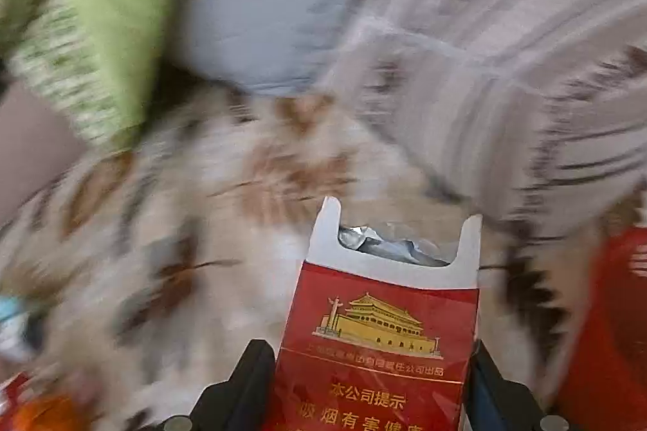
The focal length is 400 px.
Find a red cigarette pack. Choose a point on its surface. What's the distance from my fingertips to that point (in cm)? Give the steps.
Where the fingertips would meet: pixel (366, 348), depth ≈ 13.1 cm
Red cigarette pack: pixel (368, 364), depth ≈ 10.4 cm
Ahead = object depth - fingertip depth = 10.4 - 13.1 = -2.7 cm
Right of the fingertips ≈ 0.1 cm
Down from the fingertips ≈ -0.3 cm
Distance = √(ahead² + right² + down²) = √((-2.7)² + 0.1² + (-0.3)²) = 2.7 cm
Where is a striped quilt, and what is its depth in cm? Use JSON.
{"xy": [497, 74], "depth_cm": 31.1}
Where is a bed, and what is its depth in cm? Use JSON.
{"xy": [188, 267], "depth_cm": 34.7}
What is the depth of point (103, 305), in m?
0.329
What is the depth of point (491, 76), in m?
0.314
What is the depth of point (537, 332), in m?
0.303
